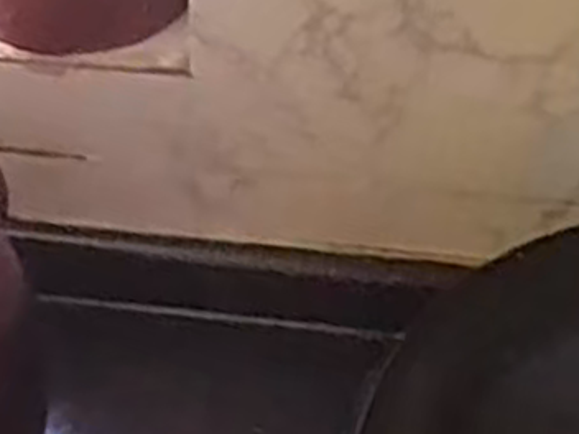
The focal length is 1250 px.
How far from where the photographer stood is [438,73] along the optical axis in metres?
0.640

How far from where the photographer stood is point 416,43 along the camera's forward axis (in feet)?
2.051

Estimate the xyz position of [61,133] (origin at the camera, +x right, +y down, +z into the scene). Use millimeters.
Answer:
(-128, -46, 688)

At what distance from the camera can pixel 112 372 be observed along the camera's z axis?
2.442ft

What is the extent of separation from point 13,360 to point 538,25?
31.1cm

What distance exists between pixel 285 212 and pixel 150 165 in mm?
84

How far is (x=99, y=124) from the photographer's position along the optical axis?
68.8 centimetres

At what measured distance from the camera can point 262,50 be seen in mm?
635

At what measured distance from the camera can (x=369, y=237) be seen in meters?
0.744

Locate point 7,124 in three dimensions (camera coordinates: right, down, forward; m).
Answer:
(-0.158, -0.052, 0.682)

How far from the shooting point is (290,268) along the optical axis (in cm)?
75.4

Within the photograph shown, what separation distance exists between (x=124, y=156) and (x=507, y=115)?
211 mm

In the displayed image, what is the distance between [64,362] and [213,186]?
0.140 meters

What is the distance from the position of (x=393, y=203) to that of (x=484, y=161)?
0.200ft

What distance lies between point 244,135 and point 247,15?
81mm

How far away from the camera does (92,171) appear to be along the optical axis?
706 millimetres

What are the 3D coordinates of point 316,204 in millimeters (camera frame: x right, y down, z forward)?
(15, -7, 723)

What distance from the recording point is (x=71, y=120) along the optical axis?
68.3cm
